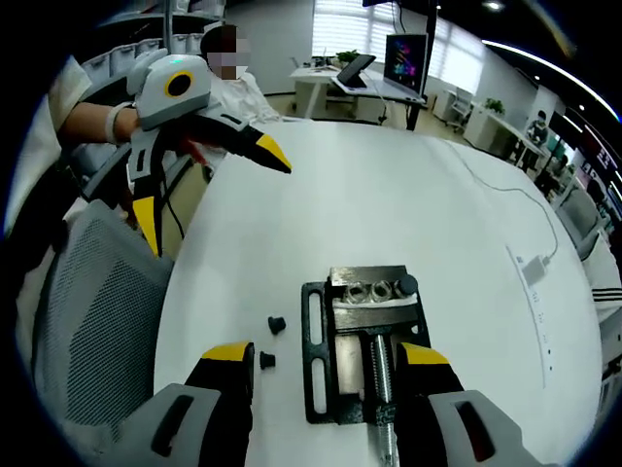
[request] For the point at (238,161) and the point at (184,100), whose distance to the camera is larger?
[reply] the point at (238,161)
[request] Looking at this photo, is the point at (447,118) or the point at (309,403) farther from where the picture was taken?
[reply] the point at (447,118)
[request] How far does the camera sit from the point at (322,269)?
[reply] 0.242 meters
[request] Say the depth of the point at (442,242).
[reply] 0.275 meters
